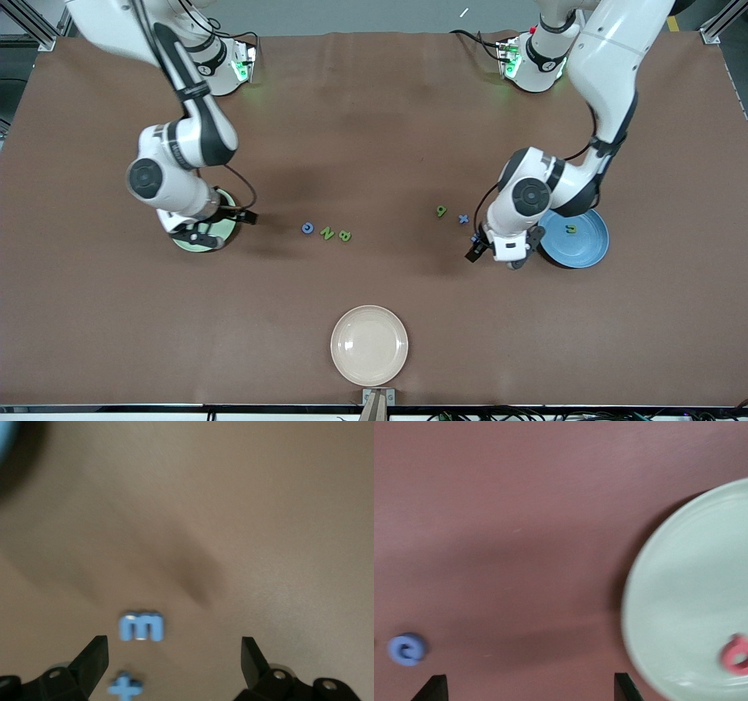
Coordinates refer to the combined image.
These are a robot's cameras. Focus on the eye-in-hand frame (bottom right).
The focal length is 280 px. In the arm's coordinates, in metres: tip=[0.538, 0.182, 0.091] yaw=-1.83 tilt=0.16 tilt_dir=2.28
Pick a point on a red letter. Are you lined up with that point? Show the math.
Red letter: pixel (742, 656)
Spot straight below the gripper: (546, 615)
Gap right in the image ≈ 0.177 m
Gap up in the image ≈ -0.036 m
Image right, in the arm's axes = (cos(yaw), sin(yaw)) = (cos(-1.83), sin(-1.83)) = (-0.256, -0.967)
Image up, in the arm's axes = (-sin(yaw), cos(yaw)) = (0.967, -0.256)
Move = gap right × image right + gap up × image up = 0.177 × (-0.256, -0.967) + (-0.036) × (0.967, -0.256) = (-0.080, -0.162) m
New position = tip + move = (0.538, 0.182) + (-0.080, -0.162) = (0.458, 0.020) m
Length of the move = √((-0.080)² + (-0.162)²) = 0.181 m
Lined up (within 0.02 m)? 0.181 ≥ 0.02, so no
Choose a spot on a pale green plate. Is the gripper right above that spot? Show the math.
Pale green plate: pixel (694, 603)
Spot straight below the gripper: (546, 615)
Gap right in the image ≈ 0.130 m
Gap up in the image ≈ 0.014 m
Image right, in the arm's axes = (cos(yaw), sin(yaw)) = (cos(-1.83), sin(-1.83)) = (-0.256, -0.967)
Image up, in the arm's axes = (-sin(yaw), cos(yaw)) = (0.967, -0.256)
Move = gap right × image right + gap up × image up = 0.130 × (-0.256, -0.967) + 0.014 × (0.967, -0.256) = (-0.020, -0.129) m
New position = tip + move = (0.538, 0.182) + (-0.020, -0.129) = (0.518, 0.053) m
Length of the move = √((-0.020)² + (-0.129)²) = 0.131 m
Lined up (within 0.02 m)? 0.131 ≥ 0.02, so no
